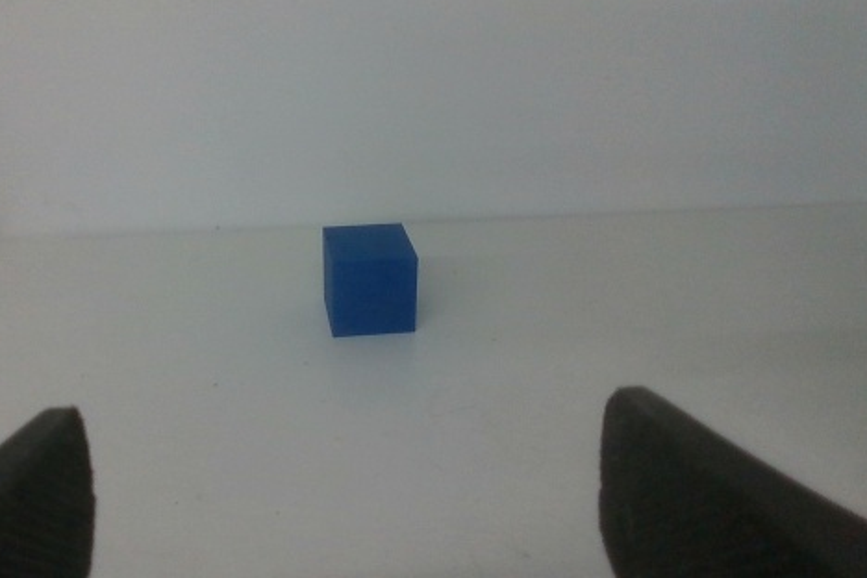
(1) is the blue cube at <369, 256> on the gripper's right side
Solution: yes
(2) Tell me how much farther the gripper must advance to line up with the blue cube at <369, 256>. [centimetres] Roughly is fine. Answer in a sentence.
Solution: In the pointing direction, the distance still to close between the jaws and the blue cube at <369, 256> is 35 centimetres.
